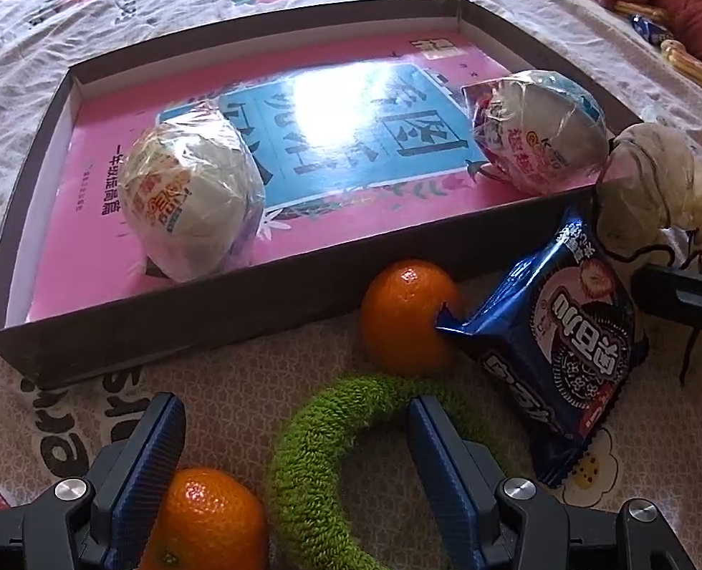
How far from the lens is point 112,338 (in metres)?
0.126

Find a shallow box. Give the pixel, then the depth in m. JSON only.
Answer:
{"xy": [193, 341], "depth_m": 0.140}

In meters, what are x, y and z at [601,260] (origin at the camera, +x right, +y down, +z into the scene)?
(0.081, -0.008, 0.127)

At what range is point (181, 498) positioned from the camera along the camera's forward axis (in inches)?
3.77

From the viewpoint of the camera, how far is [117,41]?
314 millimetres

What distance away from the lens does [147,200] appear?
0.123 meters

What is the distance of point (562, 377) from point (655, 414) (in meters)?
0.063

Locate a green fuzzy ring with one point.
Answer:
(308, 483)

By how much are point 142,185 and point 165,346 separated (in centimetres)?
5.3

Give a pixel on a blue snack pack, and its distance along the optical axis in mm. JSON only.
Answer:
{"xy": [566, 340], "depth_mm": 121}

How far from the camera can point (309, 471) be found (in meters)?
0.105

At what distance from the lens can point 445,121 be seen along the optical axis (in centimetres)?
22.5

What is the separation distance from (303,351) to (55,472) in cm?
9.3

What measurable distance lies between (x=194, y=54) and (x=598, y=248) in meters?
0.275

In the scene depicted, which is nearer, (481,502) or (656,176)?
(481,502)

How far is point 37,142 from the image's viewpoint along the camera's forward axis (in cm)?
18.1

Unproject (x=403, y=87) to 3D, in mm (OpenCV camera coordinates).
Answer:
(34, -118, 247)

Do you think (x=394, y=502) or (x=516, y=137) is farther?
(x=516, y=137)

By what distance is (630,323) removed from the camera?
0.129 metres

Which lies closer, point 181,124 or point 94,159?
point 181,124
